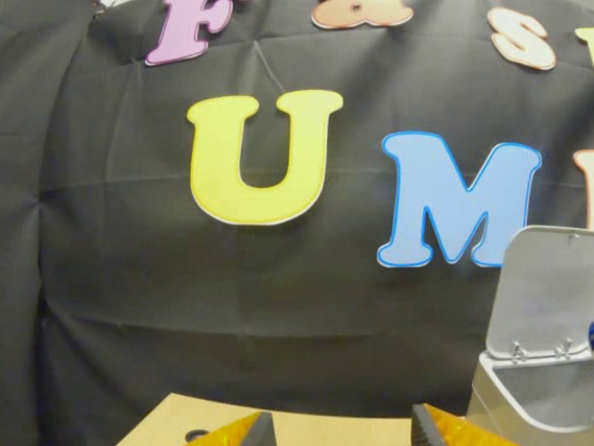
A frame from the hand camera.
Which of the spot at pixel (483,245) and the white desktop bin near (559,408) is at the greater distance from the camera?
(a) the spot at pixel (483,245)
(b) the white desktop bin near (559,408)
a
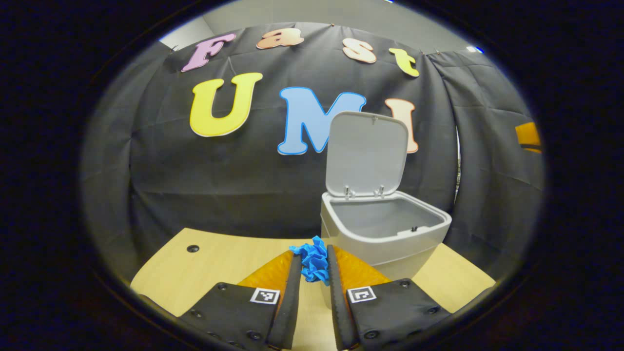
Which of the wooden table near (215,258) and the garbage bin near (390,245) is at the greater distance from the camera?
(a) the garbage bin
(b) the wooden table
b
